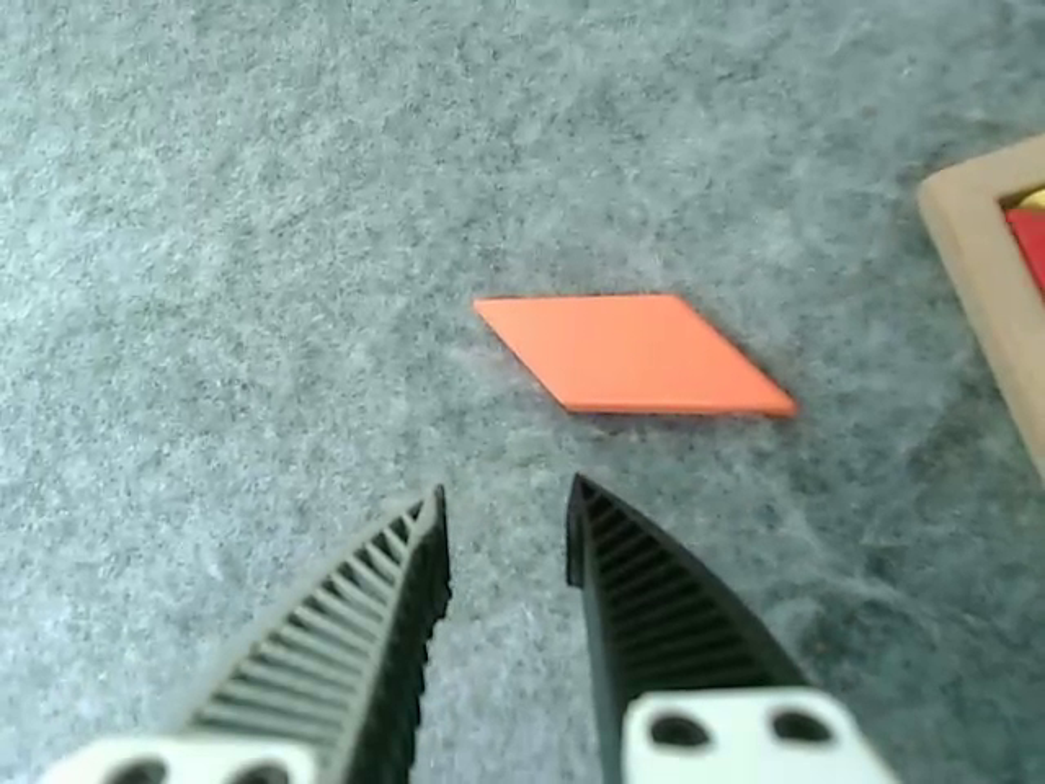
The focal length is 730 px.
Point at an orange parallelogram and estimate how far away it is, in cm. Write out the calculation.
Pixel: (635, 353)
Opposite edges: (634, 414), (635, 294)
Apparent size = sqrt((635 - 634)^2 + (414 - 294)^2) = 120 px
Actual size ≈ 2.5 cm
Distance = focal length * actual size / apparent size = 730 * 2.5 / 120 = 15.2 cm
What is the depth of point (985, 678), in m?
0.129
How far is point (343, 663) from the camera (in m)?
0.088
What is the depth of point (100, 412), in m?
0.203
